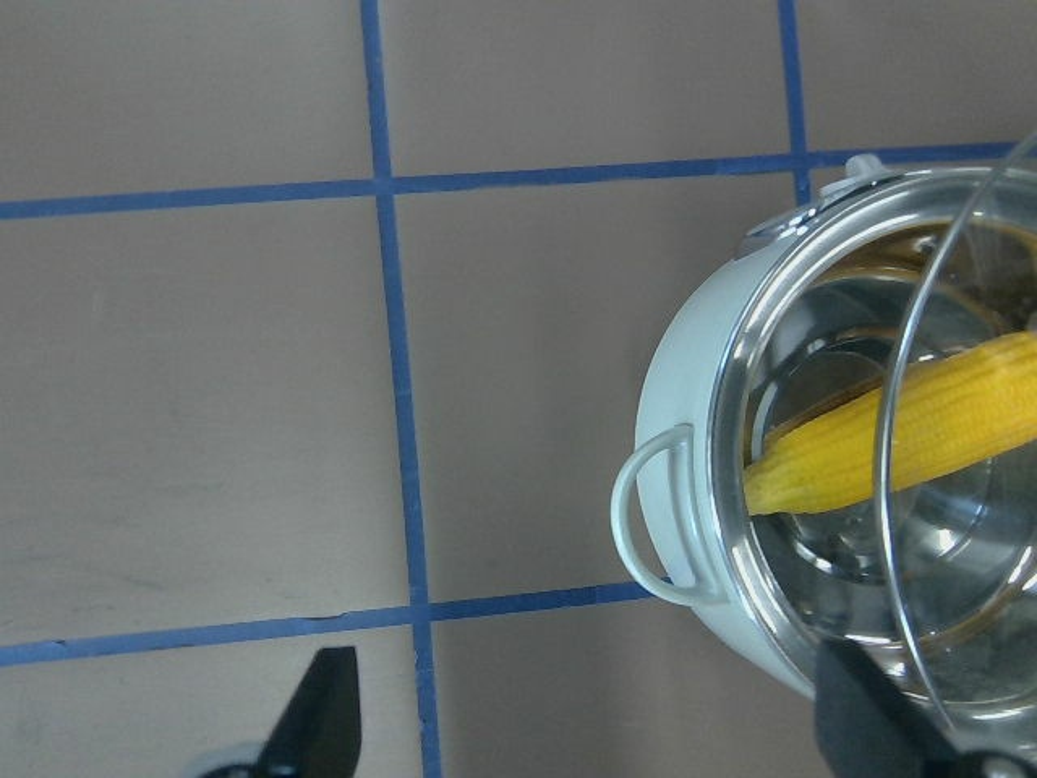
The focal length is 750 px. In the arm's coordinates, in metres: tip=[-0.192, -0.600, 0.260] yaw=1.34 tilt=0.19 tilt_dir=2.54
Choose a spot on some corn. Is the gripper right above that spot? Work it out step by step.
Corn: pixel (966, 409)
Spot straight below the gripper: (514, 526)
Error right in the image ≈ 0.202 m
Error up in the image ≈ 0.061 m
Image right, in the arm's axes = (cos(yaw), sin(yaw)) = (cos(1.34), sin(1.34)) = (0.229, 0.973)
Image up, in the arm's axes = (-sin(yaw), cos(yaw)) = (-0.973, 0.229)
Move = error right × image right + error up × image up = 0.202 × (0.229, 0.973) + 0.061 × (-0.973, 0.229) = (-0.013, 0.211) m
Goal = tip + move = (-0.192, -0.600) + (-0.013, 0.211) = (-0.205, -0.389) m
Distance to move = √((-0.013)² + 0.211²) = 0.211 m
Lined up (within 0.02 m)? 0.211 ≥ 0.02, so no
